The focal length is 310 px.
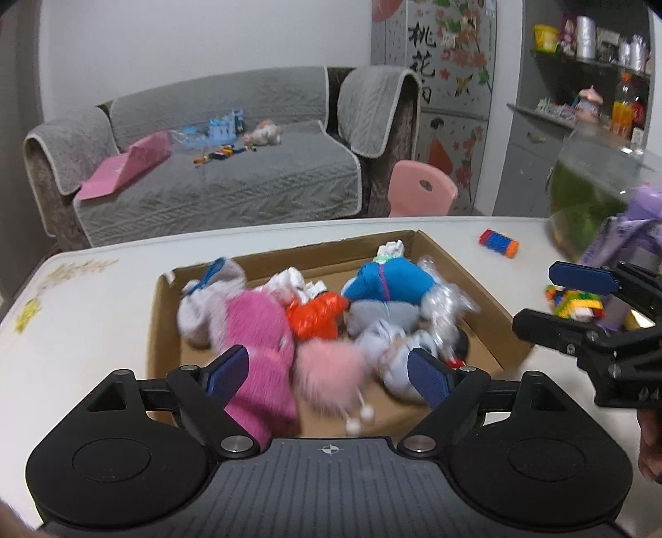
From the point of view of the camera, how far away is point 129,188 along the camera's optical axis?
0.946 metres

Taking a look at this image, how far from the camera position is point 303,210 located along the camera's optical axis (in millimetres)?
1119

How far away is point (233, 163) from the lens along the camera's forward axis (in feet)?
3.436

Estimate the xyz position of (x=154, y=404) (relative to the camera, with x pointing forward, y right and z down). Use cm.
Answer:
(8.4, -5.8, 4.0)

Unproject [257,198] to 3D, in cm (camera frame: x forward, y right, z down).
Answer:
(105.2, -25.8, -30.0)

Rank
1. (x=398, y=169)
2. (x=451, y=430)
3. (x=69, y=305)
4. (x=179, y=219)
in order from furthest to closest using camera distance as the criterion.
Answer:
(x=179, y=219)
(x=398, y=169)
(x=69, y=305)
(x=451, y=430)

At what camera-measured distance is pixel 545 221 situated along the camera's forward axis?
57.0cm

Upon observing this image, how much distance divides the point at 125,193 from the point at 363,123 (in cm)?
91.0

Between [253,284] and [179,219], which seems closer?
[253,284]

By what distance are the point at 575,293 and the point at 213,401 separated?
38.7 centimetres

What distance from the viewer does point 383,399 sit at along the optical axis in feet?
0.819

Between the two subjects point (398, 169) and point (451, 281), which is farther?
point (398, 169)

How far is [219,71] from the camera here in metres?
1.270

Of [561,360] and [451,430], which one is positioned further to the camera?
[561,360]

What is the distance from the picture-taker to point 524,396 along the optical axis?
0.074 m

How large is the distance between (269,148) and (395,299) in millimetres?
1061

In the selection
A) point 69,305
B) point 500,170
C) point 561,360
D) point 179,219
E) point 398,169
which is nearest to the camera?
point 561,360

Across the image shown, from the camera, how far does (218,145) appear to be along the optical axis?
1189mm

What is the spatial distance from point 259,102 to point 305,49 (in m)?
0.407

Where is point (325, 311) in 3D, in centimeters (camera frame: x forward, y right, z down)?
(27.4, -0.5, 2.4)

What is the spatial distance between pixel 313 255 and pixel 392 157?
871mm

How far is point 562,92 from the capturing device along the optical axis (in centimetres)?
92.7

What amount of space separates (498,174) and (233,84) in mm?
1356
